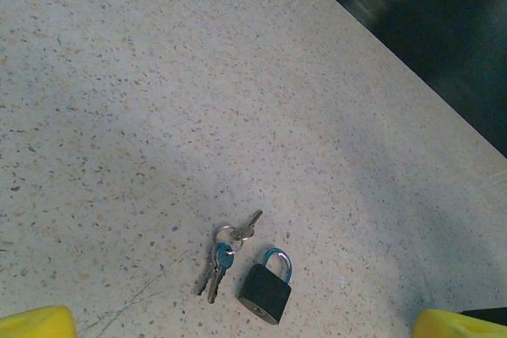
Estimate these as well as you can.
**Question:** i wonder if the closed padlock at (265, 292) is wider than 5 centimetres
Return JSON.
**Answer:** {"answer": false}

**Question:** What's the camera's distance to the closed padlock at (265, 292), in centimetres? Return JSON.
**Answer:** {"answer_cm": 22.6}

